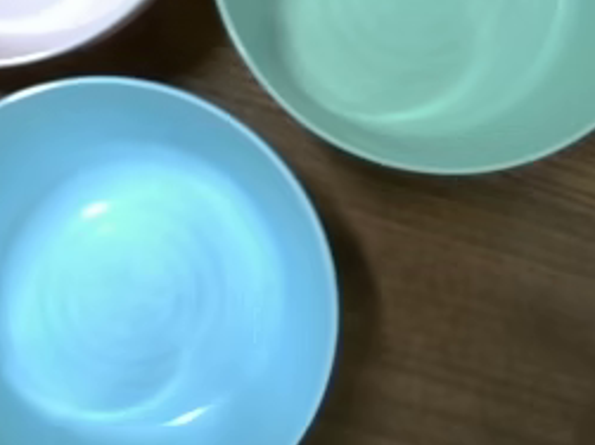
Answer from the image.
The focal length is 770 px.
Estimate the camera's range to the spot at pixel (399, 363). Report lengths in cm.
24.1cm
Depth reading at the spot at pixel (392, 226) (cm)?
24.0cm
Report the depth value at the spot at pixel (562, 169). Report lengths in cm.
24.2cm
